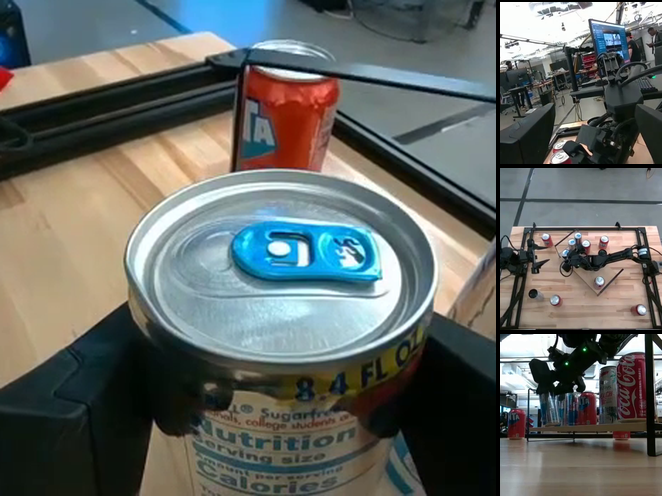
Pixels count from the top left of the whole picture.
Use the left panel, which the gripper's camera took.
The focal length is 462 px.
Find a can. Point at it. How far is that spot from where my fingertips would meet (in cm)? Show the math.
Where the fingertips would meet: at (283, 315), depth ≈ 10.9 cm
Can: at (280, 326), depth ≈ 7.2 cm
Ahead = object depth - fingertip depth = 7.2 - 10.9 = -3.7 cm
Right of the fingertips ≈ -0.4 cm
Down from the fingertips ≈ -0.5 cm
Straight-line distance = sqrt(ahead^2 + right^2 + down^2) = sqrt((-3.7)^2 + (-0.4)^2 + (-0.5)^2) = 3.8 cm
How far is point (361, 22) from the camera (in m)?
2.946
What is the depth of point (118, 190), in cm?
36.8
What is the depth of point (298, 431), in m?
0.072
